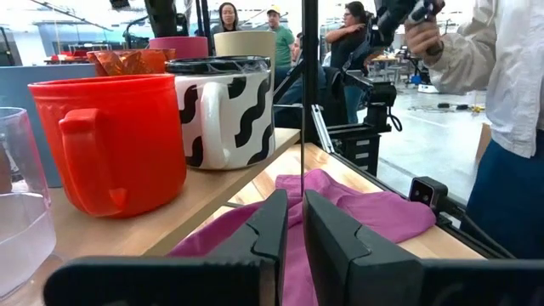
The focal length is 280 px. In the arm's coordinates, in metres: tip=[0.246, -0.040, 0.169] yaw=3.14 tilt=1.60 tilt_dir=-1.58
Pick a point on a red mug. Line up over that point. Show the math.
Red mug: pixel (119, 139)
Spot straight below the gripper: (301, 300)
Error right in the image ≈ -0.099 m
Error up in the image ≈ 0.055 m
Image right, in the arm's axes = (cos(yaw), sin(yaw)) = (cos(3.14), sin(3.14)) = (-1.000, 0.002)
Image up, in the arm's axes = (-sin(yaw), cos(yaw)) = (-0.002, -1.000)
Move = error right × image right + error up × image up = -0.099 × (-1.000, 0.002) + 0.055 × (-0.002, -1.000) = (0.099, -0.055) m
Goal = tip + move = (0.246, -0.040) + (0.099, -0.055) = (0.345, -0.095) m
Length of the move = √(0.099² + (-0.055)²) = 0.113 m
Lined up to begin with (within 0.02 m)? 0.113 ≥ 0.02, so no
